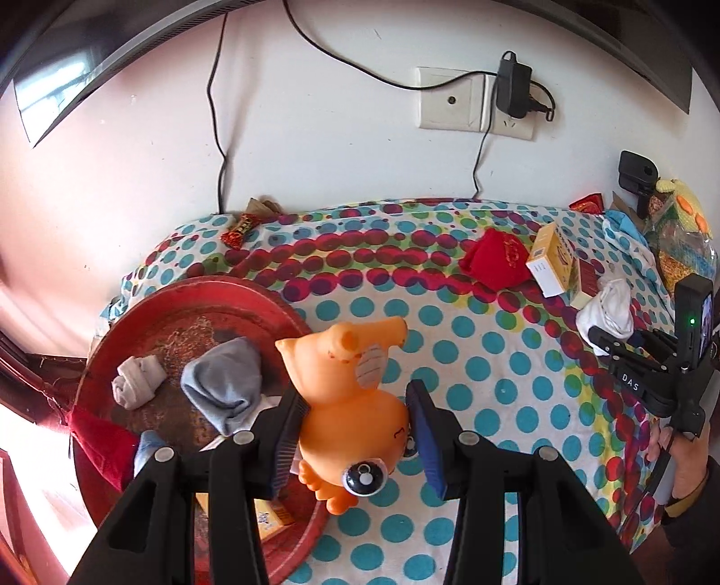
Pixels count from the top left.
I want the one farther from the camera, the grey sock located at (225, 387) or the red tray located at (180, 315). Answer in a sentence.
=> Comparing the grey sock located at (225, 387) with the red tray located at (180, 315), the object at greater depth is the red tray.
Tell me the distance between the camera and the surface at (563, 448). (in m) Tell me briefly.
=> The depth of the surface at (563, 448) is 0.171 meters.
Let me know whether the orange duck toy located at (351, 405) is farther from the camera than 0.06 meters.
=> yes
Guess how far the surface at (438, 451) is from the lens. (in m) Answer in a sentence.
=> From the viewpoint of this photo, the surface at (438, 451) is 0.070 meters away.
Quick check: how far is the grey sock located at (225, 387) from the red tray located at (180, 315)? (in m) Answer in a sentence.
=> A string stretched from the grey sock located at (225, 387) to the red tray located at (180, 315) would measure 0.177 meters.
